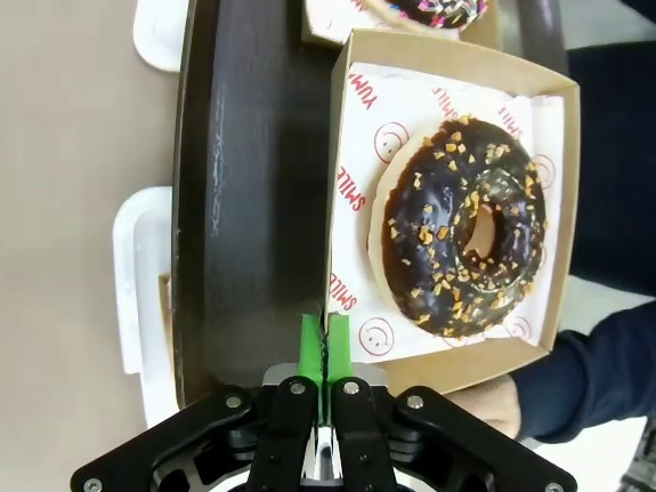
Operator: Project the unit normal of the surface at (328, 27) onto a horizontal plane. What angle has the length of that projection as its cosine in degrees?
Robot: 84°
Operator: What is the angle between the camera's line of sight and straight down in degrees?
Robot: 27°
